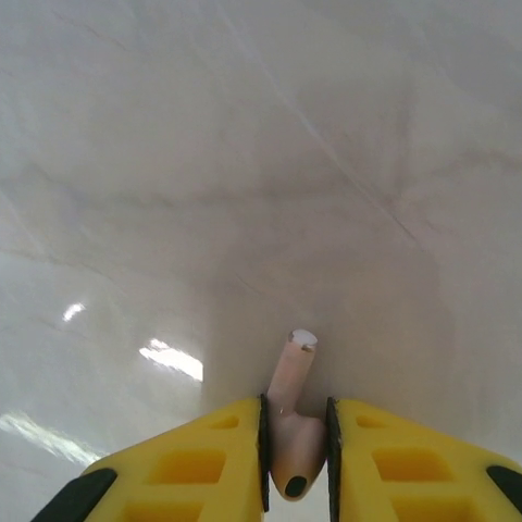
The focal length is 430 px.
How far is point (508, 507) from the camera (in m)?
0.052
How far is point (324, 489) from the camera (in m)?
0.099
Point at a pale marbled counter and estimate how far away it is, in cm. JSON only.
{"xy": [439, 163], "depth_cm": 7.7}
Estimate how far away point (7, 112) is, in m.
0.080
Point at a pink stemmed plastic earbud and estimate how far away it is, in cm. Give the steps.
Location: (289, 381)
Edges: (289, 337), (302, 497)
Apparent span = sqrt((302 - 289)**2 + (497 - 337)**2) = 161 px
Physical span ~ 3.1 cm
Depth = focal length * physical span / apparent span = 430 * 3.1 / 161 = 8.3 cm
